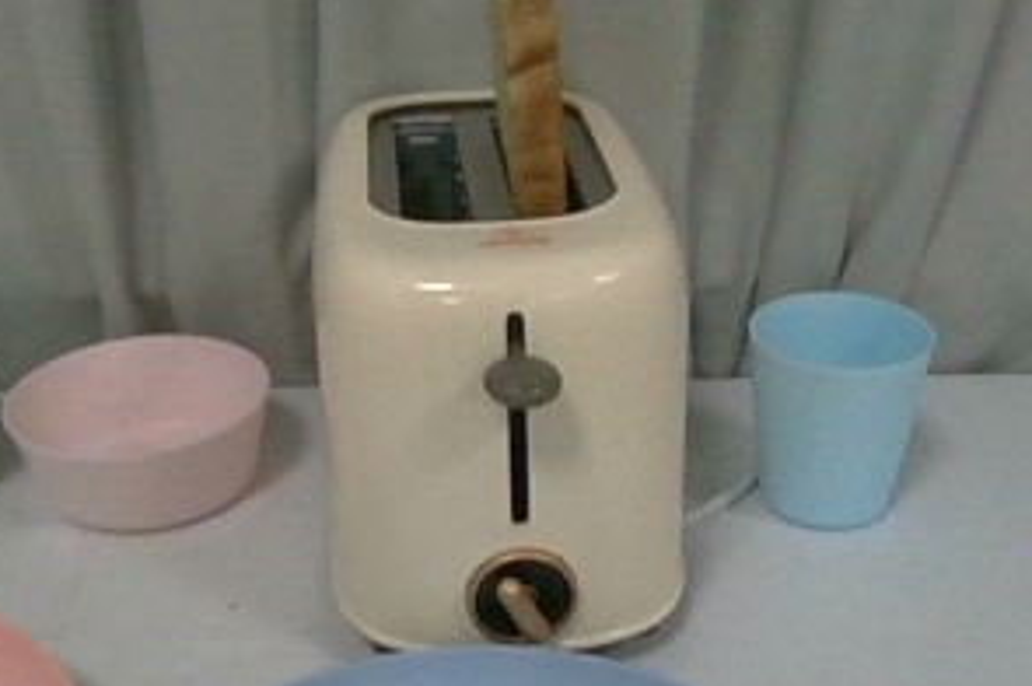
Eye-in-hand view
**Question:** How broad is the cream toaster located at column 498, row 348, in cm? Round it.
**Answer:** roughly 13 centimetres

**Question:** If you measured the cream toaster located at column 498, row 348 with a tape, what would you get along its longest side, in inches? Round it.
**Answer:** roughly 8 inches

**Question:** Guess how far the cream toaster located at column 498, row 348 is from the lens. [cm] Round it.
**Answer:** roughly 46 centimetres

